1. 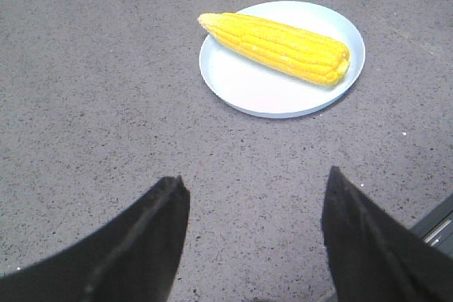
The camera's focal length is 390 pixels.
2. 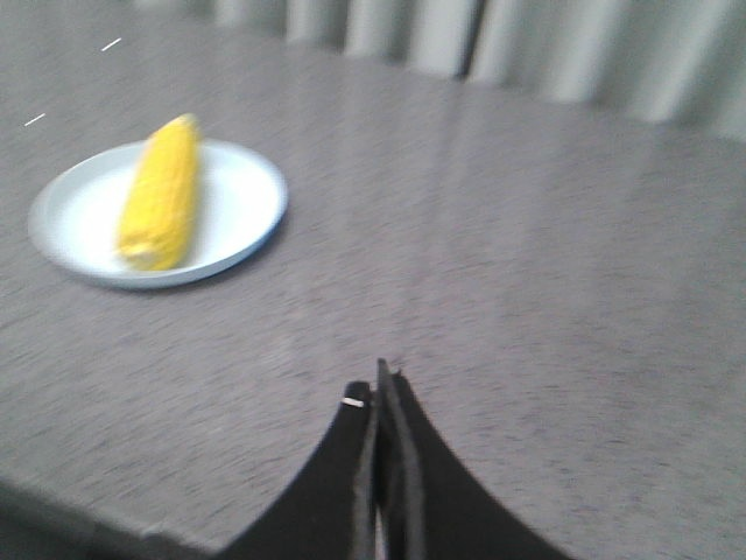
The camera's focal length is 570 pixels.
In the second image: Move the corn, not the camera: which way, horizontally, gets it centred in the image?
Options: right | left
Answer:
right
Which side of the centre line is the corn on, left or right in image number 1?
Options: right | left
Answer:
right
